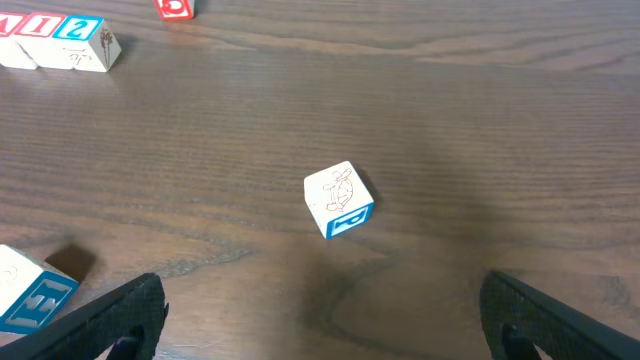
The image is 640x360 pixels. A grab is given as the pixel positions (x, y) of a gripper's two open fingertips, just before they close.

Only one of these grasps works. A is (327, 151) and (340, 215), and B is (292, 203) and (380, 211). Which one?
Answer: B

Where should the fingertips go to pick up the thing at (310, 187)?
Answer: [[297, 224], [371, 190]]

